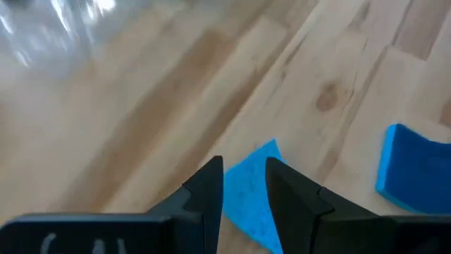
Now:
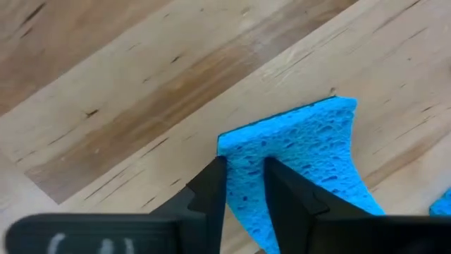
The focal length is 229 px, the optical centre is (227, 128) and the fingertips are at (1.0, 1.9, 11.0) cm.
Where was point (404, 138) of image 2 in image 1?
[318, 152]
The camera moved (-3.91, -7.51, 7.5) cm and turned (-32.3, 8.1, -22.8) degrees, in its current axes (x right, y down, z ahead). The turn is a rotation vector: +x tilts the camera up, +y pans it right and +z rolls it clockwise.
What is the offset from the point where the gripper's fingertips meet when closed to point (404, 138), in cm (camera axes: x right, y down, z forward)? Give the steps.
In image 1: (318, 152)
Lens distortion: small
Without the rotation = (318, 152) rotated by (32.3, -8.1, 22.8) degrees = (297, 50)
Parallax in x = 297 - 404 = -107 px
Pixels from centre = 297 - 227 = 70 px
Depth = (focal length × move right - pixels from centre × move ahead) / parallax = (229 × (-3.91) - 70 × 7.5) / (-107) = (-895.39 - 525) / (-107) = -1420.39 / (-107) = 13.3 cm
Right of the camera ≈ 10.5 cm
Down from the camera ≈ 0.6 cm
From the fingertips = (right, down, depth) - fingertips = (10.5, 0.6, 13.3) - (1.0, 1.9, 11.0) = (9.5, -1.3, 2.3) cm
Between the fingers? no
